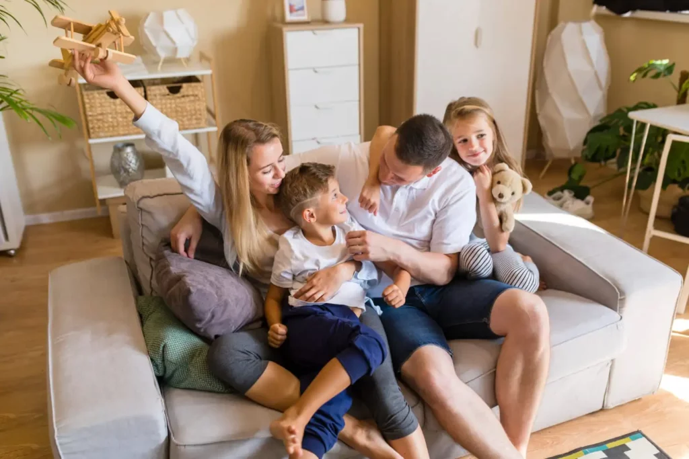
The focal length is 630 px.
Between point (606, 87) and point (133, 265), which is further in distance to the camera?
point (606, 87)

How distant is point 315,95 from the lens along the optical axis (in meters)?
3.23

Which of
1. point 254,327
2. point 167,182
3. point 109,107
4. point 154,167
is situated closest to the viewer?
point 254,327

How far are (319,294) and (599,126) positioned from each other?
7.79 feet

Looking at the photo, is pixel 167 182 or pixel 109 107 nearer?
pixel 167 182

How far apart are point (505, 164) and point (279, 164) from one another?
671 mm

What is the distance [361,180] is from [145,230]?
63 centimetres

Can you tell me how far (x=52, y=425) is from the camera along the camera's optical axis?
4.21 ft

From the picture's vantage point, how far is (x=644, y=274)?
68.1 inches

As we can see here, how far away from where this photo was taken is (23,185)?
10.8ft

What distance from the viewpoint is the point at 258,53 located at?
3453 mm

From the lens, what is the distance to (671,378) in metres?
2.04

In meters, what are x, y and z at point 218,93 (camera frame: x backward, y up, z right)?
(-3.47, 0.76, -0.70)

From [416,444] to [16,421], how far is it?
4.12 feet

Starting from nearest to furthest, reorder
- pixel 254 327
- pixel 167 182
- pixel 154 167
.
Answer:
1. pixel 254 327
2. pixel 167 182
3. pixel 154 167

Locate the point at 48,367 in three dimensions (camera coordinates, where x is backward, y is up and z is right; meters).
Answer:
(-1.44, -0.32, -0.68)

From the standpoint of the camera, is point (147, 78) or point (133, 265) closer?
point (133, 265)

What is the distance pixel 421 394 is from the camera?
1493 mm

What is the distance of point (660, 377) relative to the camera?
1893mm

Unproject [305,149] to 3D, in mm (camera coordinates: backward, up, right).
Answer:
(-3314, 424, -205)

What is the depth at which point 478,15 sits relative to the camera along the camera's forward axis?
3.35 m

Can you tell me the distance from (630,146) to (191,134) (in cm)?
227

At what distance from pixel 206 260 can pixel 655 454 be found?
1348 mm
